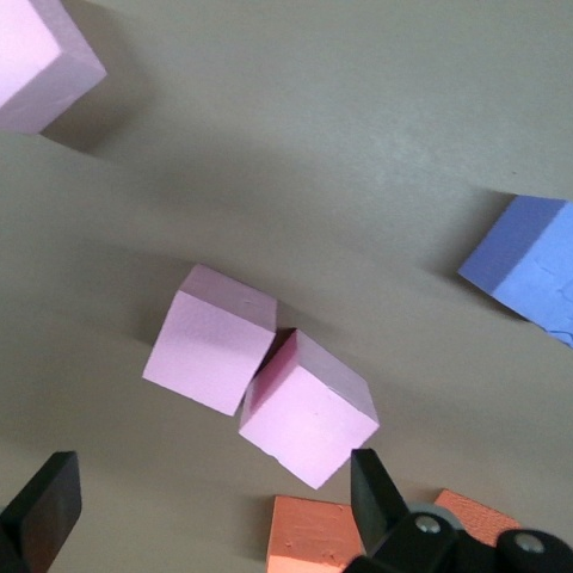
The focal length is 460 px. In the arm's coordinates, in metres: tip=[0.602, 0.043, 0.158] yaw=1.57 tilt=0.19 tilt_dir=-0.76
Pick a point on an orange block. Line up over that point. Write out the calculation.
Orange block: at (313, 534)
Going straight down, the gripper lands at: (248, 350)
Gap right in the picture ≈ 0.041 m
Gap up in the picture ≈ -0.150 m
Picture right, in the arm's axes = (cos(yaw), sin(yaw)) = (cos(1.57), sin(1.57)) = (0.001, 1.000)
Picture up, in the arm's axes = (-sin(yaw), cos(yaw)) = (-1.000, 0.001)
Move = gap right · picture right + gap up · picture up = 0.041 · (0.001, 1.000) + (-0.150) · (-1.000, 0.001) = (0.150, 0.041) m
New position = tip + move = (0.602, 0.043) + (0.150, 0.041) = (0.752, 0.084) m
Length of the move = √(0.150² + 0.041²) = 0.156 m
Lined up before the move (within 0.02 m)? 0.156 ≥ 0.02, so no
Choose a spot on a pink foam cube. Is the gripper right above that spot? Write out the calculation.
Pink foam cube: at (217, 331)
Going straight down, the gripper lands at: (248, 350)
Gap right in the picture ≈ -0.016 m
Gap up in the picture ≈ 0.011 m
Picture right, in the arm's axes = (cos(yaw), sin(yaw)) = (cos(1.57), sin(1.57)) = (0.001, 1.000)
Picture up, in the arm's axes = (-sin(yaw), cos(yaw)) = (-1.000, 0.001)
Move = gap right · picture right + gap up · picture up = -0.016 · (0.001, 1.000) + 0.011 · (-1.000, 0.001) = (-0.011, -0.016) m
New position = tip + move = (0.602, 0.043) + (-0.011, -0.016) = (0.591, 0.027) m
Length of the move = √((-0.011)² + (-0.016)²) = 0.019 m
Lined up (within 0.02 m)? 0.019 < 0.02, so yes
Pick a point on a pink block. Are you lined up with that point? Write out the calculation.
Pink block: at (308, 406)
Going straight down, the gripper lands at: (248, 350)
Gap right in the picture ≈ 0.035 m
Gap up in the picture ≈ -0.036 m
Picture right, in the arm's axes = (cos(yaw), sin(yaw)) = (cos(1.57), sin(1.57)) = (0.001, 1.000)
Picture up, in the arm's axes = (-sin(yaw), cos(yaw)) = (-1.000, 0.001)
Move = gap right · picture right + gap up · picture up = 0.035 · (0.001, 1.000) + (-0.036) · (-1.000, 0.001) = (0.036, 0.035) m
New position = tip + move = (0.602, 0.043) + (0.036, 0.035) = (0.638, 0.078) m
Length of the move = √(0.036² + 0.035²) = 0.050 m
Lined up (within 0.02 m)? 0.050 ≥ 0.02, so no
